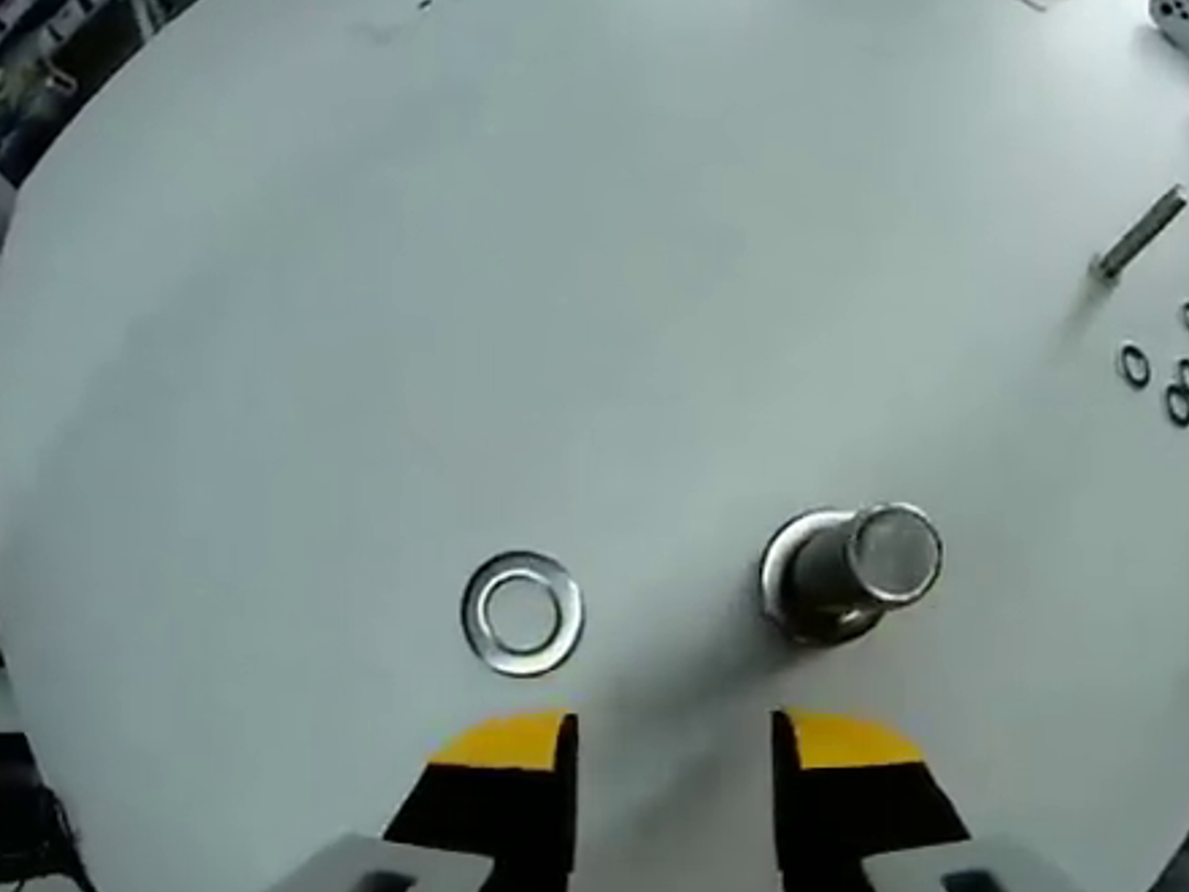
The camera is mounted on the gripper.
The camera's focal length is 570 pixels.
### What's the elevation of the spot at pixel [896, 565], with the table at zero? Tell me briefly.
Measured up from the table, the spot at pixel [896, 565] is at 2.7 inches.

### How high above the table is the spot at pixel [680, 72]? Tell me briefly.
Measured up from the table, the spot at pixel [680, 72] is at 0.0 inches.

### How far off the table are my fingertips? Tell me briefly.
The fingertips are 1.1 inches off the table.

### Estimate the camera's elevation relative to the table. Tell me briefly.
The camera is 6.4 inches above the table.

